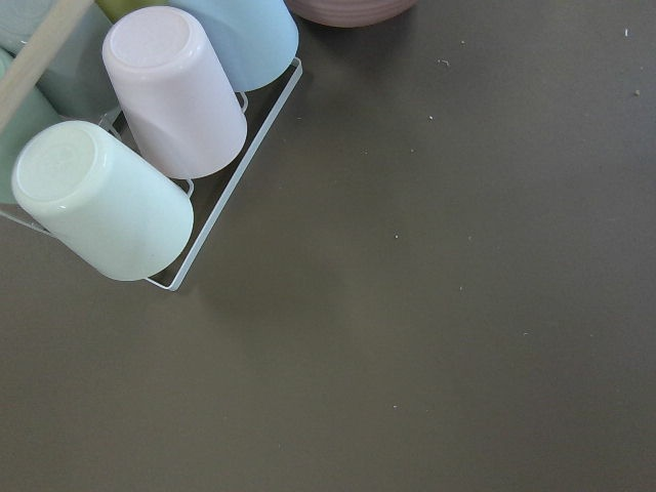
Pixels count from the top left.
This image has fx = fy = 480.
1. the camera and point (x=295, y=316) less than 60 cm apart? (Y/N)
Y.
2. Determine whether point (x=199, y=86) or point (x=170, y=325) is closer to the camera.
point (x=199, y=86)
3. Along the viewing direction, how far away is point (x=565, y=468)? Answer in cm. Round it.
35
4. How much distance separates the camera from point (x=141, y=23)? Answer in cm. Round it.
26
5. How far does point (x=349, y=402) lie from the point of view of this shot? Answer in cm. Round it.
37
6. What is the distance between the camera and point (x=232, y=96)? Answer in cm. Round it.
31
